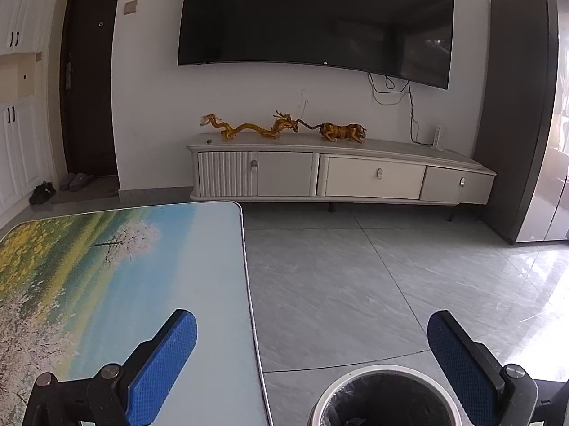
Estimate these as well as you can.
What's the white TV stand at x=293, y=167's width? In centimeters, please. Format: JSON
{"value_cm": 31.5}

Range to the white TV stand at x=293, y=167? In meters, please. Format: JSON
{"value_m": 1.302}

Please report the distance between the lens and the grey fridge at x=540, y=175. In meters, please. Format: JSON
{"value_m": 1.177}

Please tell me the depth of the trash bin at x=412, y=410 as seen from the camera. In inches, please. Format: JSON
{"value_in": 16.8}

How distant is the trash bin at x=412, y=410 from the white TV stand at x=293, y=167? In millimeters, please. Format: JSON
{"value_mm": 1133}

